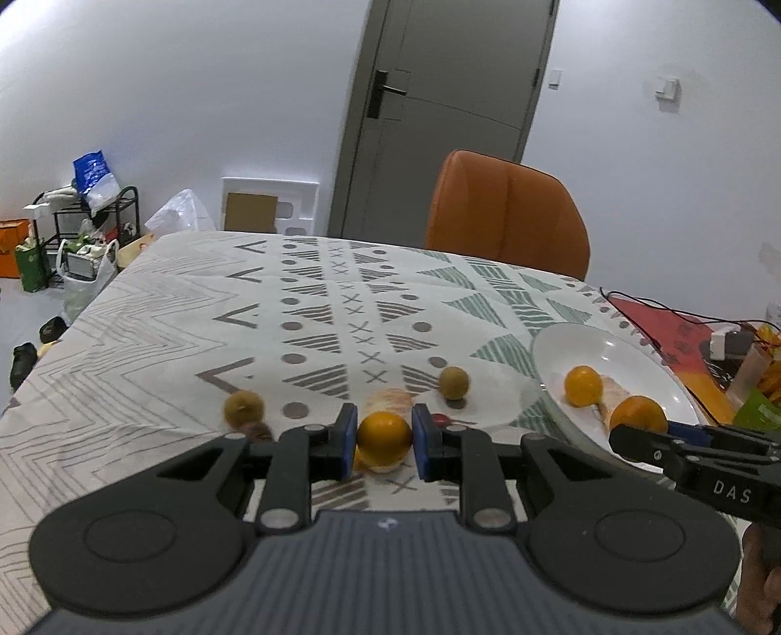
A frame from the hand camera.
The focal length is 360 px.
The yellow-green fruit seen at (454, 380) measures 2.5 cm across.
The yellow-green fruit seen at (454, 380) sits 28.1 cm from the camera.
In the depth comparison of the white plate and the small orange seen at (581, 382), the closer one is the small orange.
